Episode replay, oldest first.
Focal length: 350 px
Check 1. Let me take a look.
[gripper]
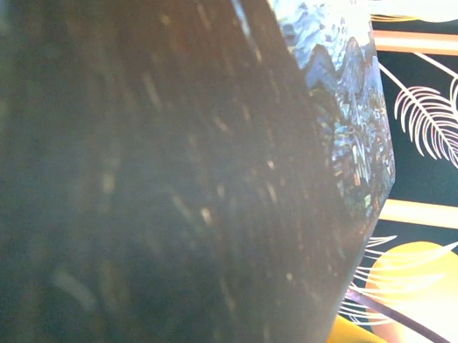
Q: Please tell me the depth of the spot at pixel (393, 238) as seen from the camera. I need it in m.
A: Around 0.683 meters
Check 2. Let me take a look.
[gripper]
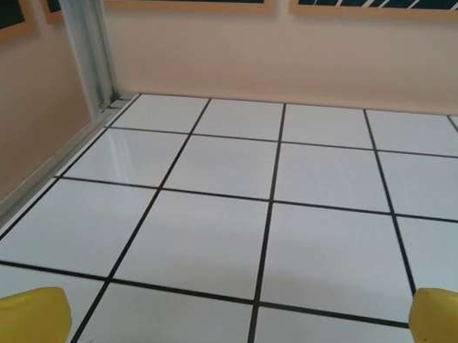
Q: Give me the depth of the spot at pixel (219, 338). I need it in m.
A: Around 0.196 meters
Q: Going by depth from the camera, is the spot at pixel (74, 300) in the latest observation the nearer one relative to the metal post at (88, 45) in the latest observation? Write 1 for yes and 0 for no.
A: 1
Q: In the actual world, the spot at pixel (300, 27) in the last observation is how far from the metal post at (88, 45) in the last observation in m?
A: Around 0.283 meters
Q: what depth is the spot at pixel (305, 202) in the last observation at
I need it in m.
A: Around 0.292 meters
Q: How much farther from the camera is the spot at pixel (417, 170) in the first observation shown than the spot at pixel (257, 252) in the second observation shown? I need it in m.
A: 0.441 meters
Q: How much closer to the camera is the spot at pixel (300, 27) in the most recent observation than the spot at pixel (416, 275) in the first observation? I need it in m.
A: 0.236 meters
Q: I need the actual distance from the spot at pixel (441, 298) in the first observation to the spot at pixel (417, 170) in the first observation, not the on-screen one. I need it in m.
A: Around 0.255 meters
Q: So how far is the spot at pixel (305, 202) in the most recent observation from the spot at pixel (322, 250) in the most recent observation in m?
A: Around 0.054 meters
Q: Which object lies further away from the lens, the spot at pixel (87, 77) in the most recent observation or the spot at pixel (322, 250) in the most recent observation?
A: The spot at pixel (87, 77) in the most recent observation
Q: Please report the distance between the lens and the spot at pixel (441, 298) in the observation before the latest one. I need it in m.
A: Around 0.661 meters
